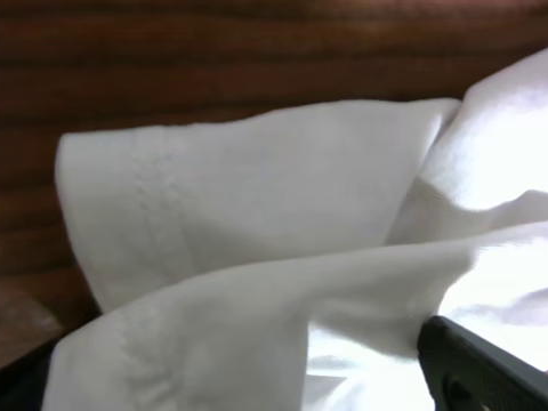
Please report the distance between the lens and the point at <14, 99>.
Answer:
Roughly 7.2cm.
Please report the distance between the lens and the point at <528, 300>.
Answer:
Roughly 12.8cm.
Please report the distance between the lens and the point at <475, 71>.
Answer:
Roughly 10.5cm.
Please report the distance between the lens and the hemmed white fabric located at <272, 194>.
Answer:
Roughly 8.8cm.
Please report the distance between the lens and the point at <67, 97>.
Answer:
Roughly 7.5cm.
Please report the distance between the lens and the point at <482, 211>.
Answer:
Roughly 10.9cm.
